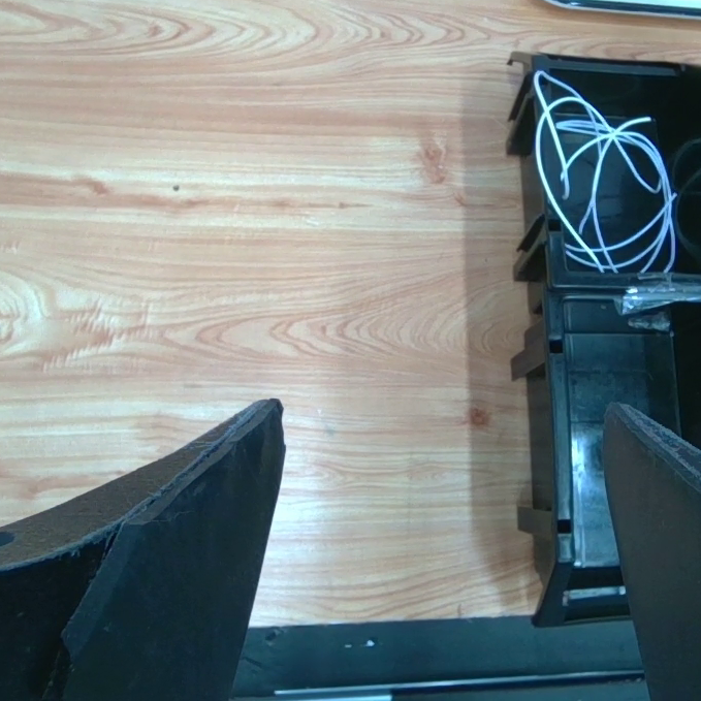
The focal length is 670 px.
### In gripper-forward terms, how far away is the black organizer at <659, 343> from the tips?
19.4 cm

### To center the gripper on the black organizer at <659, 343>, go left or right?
right

